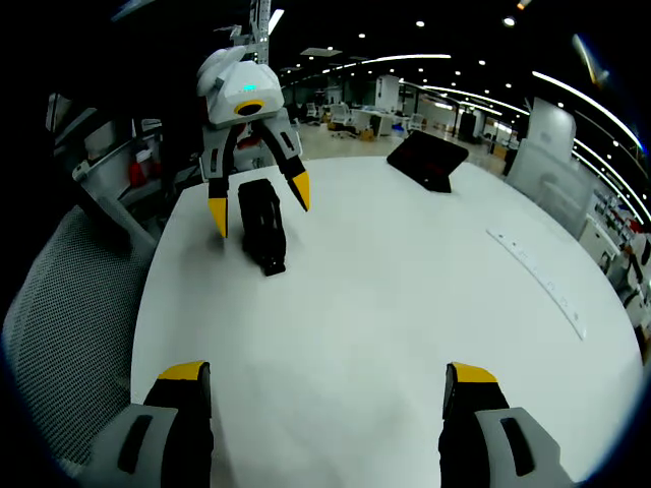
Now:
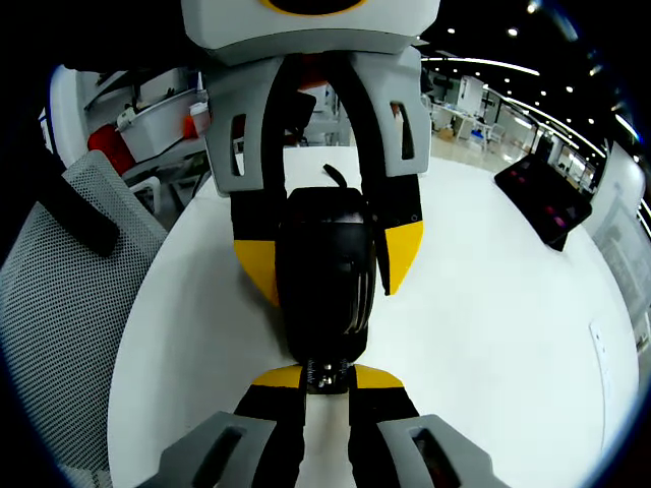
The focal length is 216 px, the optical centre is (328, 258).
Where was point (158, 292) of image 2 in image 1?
[164, 266]
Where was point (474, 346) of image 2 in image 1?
[359, 243]
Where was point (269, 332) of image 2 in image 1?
[237, 260]
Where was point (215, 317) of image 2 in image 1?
[205, 264]
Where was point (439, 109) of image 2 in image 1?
[358, 113]
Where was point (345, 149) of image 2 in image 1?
[268, 168]
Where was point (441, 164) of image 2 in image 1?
[341, 159]
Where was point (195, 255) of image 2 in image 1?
[184, 243]
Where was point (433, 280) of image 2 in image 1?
[326, 219]
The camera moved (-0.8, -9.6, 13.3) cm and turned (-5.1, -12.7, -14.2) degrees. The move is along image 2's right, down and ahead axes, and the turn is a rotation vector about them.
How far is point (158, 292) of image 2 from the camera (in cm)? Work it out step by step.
Same point in image 1: (164, 266)
Lens distortion: too large to triangulate
Estimated depth ≈ 15.9 cm
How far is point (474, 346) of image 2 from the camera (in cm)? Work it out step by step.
Same point in image 1: (359, 243)
Lens distortion: too large to triangulate
Estimated depth ≈ 13.3 cm
